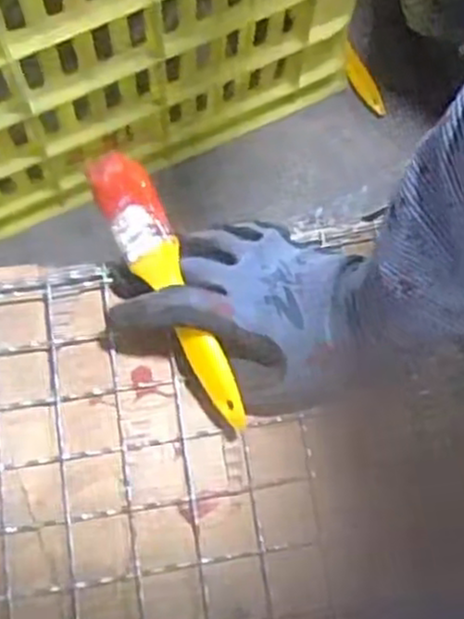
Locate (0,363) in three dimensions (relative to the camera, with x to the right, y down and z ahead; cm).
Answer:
(-13.9, 3.2, 44.4)

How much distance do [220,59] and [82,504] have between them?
381 mm

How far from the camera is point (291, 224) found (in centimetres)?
69.7

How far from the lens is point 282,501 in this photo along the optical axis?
424mm

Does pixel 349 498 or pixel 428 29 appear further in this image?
pixel 428 29

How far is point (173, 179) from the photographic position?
70.3cm

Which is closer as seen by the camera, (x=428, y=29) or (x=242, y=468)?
(x=242, y=468)

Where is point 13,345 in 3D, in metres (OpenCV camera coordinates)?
(-0.132, 0.022, 0.448)

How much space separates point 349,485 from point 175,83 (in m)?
0.356

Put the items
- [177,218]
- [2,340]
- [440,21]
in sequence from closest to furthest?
1. [2,340]
2. [440,21]
3. [177,218]

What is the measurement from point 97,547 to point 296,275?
0.622 feet

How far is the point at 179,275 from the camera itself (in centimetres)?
42.5

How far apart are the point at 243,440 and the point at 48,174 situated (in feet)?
1.069

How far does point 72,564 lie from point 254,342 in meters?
0.158

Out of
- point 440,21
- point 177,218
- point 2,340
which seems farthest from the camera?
point 177,218

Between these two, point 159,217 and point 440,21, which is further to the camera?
point 440,21

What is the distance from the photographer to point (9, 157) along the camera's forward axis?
589mm

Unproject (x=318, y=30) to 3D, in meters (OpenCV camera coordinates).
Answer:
(0.072, -0.233, 0.630)

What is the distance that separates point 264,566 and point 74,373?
0.157 m

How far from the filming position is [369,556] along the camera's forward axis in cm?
41.7

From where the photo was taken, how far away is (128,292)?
452 mm

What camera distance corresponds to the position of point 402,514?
16.76 inches

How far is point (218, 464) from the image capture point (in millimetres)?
432
